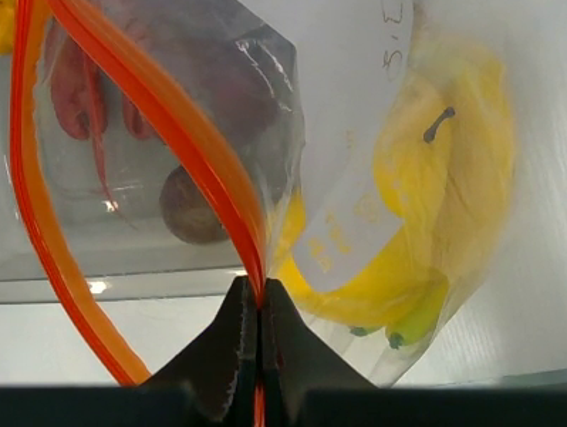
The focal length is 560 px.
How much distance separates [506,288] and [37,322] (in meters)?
0.377

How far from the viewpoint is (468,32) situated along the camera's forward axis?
33.9cm

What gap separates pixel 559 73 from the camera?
33.6cm

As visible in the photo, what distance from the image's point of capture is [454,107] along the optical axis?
1.022 feet

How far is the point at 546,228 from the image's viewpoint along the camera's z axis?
351 mm

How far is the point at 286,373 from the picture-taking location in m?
0.084

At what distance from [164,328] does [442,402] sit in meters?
0.427

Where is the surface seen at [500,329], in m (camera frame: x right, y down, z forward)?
(0.142, 0.076, 0.366)

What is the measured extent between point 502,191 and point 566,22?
0.106 m

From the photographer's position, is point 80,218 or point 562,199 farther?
point 80,218

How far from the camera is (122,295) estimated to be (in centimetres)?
34.6

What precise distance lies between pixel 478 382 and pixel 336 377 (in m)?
0.329

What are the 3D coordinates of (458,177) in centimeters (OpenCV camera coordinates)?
(9.7, -2.0, 31.2)

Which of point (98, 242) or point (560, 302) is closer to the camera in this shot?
point (560, 302)

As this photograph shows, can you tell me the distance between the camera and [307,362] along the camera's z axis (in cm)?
8.9

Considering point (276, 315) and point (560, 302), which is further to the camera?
point (560, 302)

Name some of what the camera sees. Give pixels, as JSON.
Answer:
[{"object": "zipper", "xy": [19, 140]}]

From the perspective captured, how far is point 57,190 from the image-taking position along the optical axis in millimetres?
432
